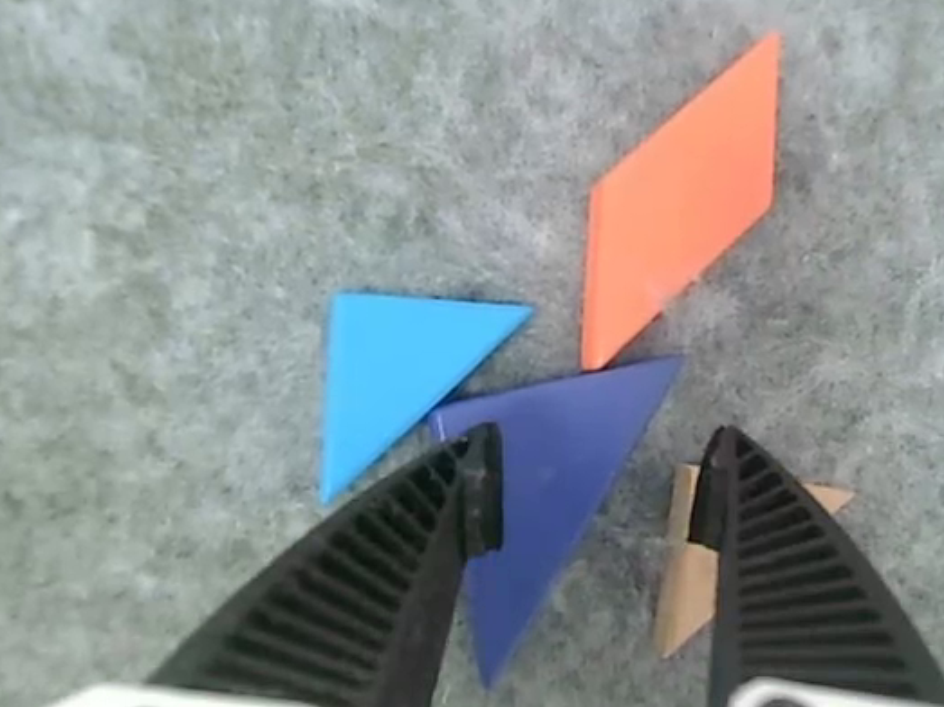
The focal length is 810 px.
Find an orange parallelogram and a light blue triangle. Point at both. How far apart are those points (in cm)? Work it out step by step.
Orange parallelogram: at (679, 202), depth ≈ 15.4 cm
Light blue triangle: at (385, 383), depth ≈ 13.7 cm
Difference in the image plane ≈ 6.2 cm
Depth difference = 15.4 − 13.7 = 1.7 cm
Total distance = √(difference in the image plane² + depth difference²) = √(6.2² + 1.7²) = 6.4 cm
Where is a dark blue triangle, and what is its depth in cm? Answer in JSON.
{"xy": [547, 464], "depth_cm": 14.3}
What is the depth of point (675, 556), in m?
0.15
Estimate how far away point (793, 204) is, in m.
0.17
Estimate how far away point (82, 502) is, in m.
0.13
